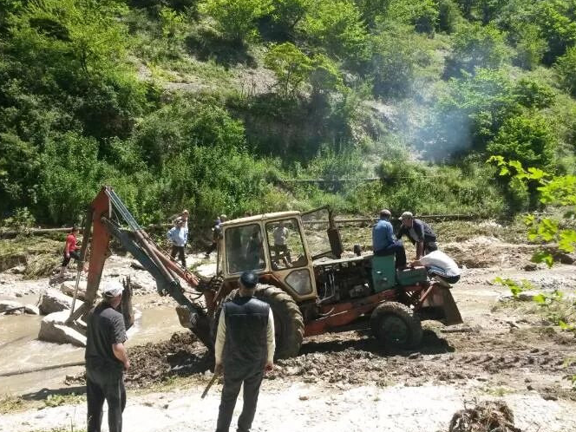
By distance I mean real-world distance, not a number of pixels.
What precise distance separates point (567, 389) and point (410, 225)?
3722mm

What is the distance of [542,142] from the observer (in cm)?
2603

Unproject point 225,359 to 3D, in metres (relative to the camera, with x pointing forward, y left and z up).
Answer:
(5.59, 0.59, -1.34)

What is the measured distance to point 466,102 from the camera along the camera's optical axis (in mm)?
29084

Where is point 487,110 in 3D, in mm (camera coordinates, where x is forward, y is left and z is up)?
(29095, -9641, 5100)

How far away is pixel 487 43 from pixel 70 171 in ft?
93.7

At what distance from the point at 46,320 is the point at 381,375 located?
6.94 metres

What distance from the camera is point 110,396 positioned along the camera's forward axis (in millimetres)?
5837

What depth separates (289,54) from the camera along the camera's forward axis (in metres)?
27.1

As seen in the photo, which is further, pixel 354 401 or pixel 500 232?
pixel 500 232

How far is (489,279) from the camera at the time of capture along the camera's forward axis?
14.8m

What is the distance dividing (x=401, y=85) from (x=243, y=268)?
27.1 meters

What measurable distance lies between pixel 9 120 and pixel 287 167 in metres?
10.9

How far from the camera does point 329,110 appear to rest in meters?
28.9

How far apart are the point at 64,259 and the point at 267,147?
41.6 ft

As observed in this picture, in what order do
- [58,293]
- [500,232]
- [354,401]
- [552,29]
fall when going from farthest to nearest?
[552,29] → [500,232] → [58,293] → [354,401]

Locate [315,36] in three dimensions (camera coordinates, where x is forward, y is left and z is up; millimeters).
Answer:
(31586, -1430, 9353)

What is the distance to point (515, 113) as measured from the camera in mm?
28513

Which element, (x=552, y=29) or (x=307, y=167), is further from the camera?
(x=552, y=29)

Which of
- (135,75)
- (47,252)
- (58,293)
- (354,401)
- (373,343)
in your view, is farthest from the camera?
(135,75)

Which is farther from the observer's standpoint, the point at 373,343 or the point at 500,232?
the point at 500,232

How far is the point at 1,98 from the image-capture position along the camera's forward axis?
74.2 feet

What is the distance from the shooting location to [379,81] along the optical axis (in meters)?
33.7
